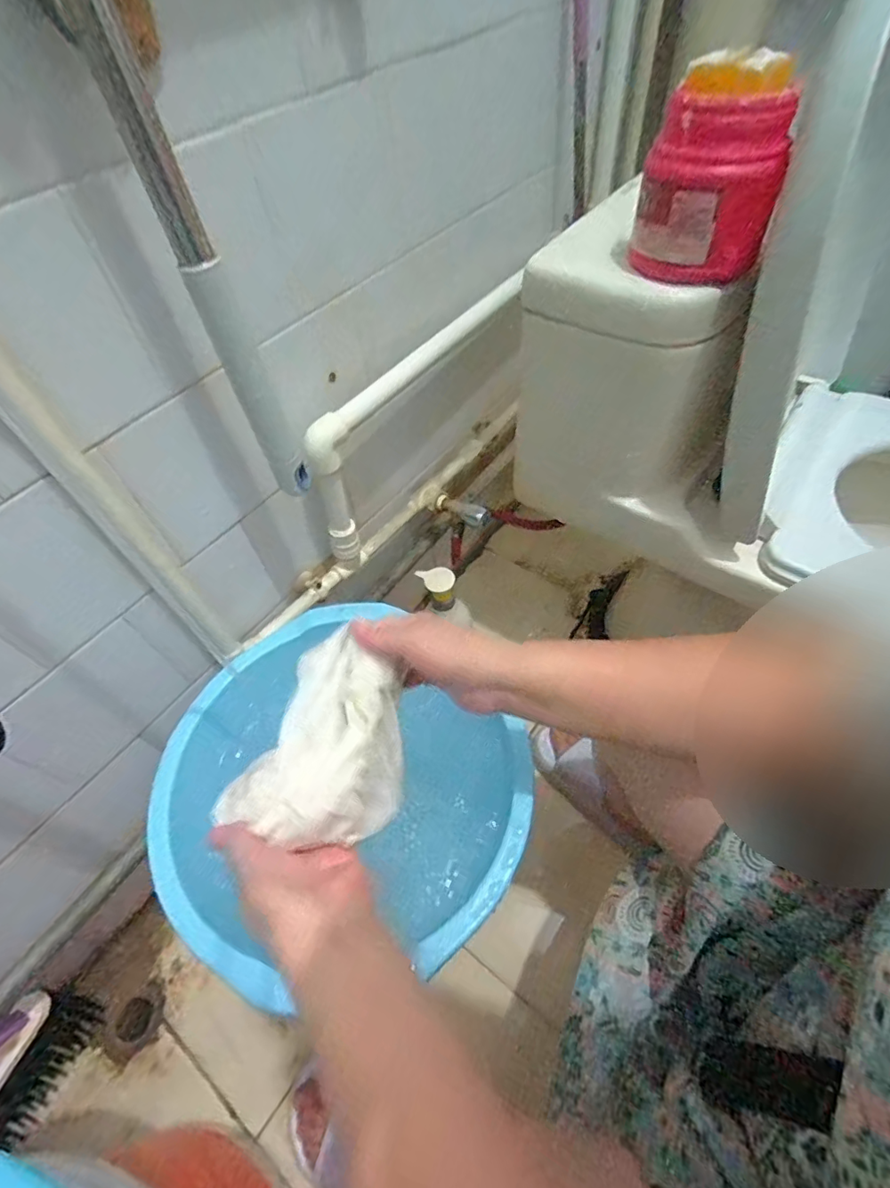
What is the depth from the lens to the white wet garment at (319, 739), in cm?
37.7
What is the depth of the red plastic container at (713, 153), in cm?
40.7
